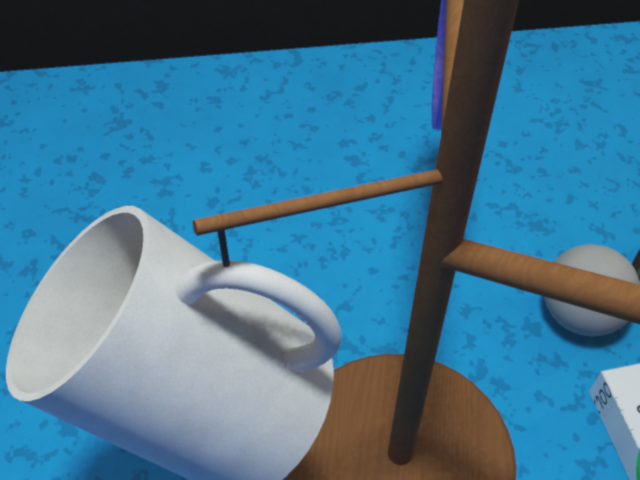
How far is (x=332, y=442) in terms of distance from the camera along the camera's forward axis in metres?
0.487

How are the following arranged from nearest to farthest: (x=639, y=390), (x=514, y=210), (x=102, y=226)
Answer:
(x=102, y=226), (x=639, y=390), (x=514, y=210)

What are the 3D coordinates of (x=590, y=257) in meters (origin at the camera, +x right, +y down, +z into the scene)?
(0.177, 0.011, 0.516)

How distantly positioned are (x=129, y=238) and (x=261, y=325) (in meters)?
0.068

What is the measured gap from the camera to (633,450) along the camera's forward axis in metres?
0.475

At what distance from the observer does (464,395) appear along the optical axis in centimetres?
50.7

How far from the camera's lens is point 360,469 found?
0.477 meters

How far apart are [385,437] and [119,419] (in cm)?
24.4

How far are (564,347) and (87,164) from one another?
15.78 inches

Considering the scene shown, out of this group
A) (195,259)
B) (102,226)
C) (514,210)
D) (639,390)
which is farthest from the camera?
(514,210)

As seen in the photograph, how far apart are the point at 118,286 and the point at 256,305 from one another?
0.069 m

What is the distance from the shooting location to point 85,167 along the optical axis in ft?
2.127

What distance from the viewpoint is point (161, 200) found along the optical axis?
2.055ft

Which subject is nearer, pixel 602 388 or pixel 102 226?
pixel 102 226

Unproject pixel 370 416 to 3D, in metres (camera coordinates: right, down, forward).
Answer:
(0.032, 0.112, 0.498)

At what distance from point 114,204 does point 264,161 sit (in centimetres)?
12.6

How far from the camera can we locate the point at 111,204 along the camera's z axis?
0.624 m

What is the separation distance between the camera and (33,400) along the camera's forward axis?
0.896 ft

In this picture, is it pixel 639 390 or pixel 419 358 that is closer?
pixel 419 358

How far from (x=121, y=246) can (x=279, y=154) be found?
0.339 metres

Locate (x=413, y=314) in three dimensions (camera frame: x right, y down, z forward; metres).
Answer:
(0.042, 0.033, 0.353)

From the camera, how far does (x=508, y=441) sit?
0.487m

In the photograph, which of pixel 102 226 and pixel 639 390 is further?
pixel 639 390
